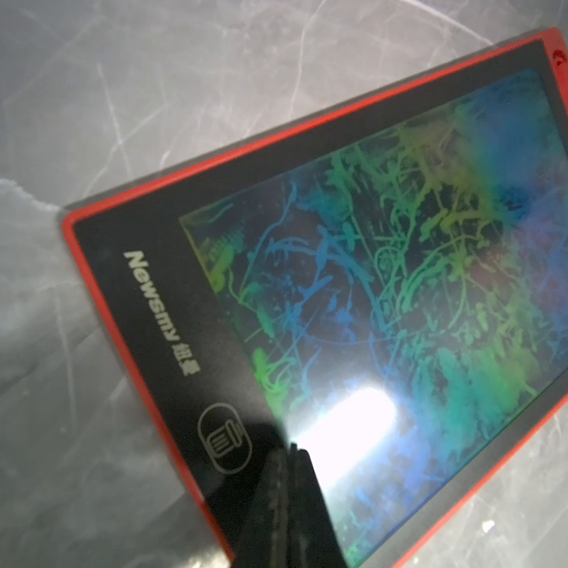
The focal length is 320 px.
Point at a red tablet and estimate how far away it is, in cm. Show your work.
Position in the image: (367, 290)
Endpoints: (307, 119), (461, 505)
Size in the image = sqrt((461 - 307)^2 + (505 - 119)^2) = 416 px
True size ≈ 14.4 cm
Distance from the camera = focal length * true size / size in the image = 320 * 14.4 / 416 = 11.1 cm
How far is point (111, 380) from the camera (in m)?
0.087
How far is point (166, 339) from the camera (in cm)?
8.9
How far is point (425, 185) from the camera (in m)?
0.121
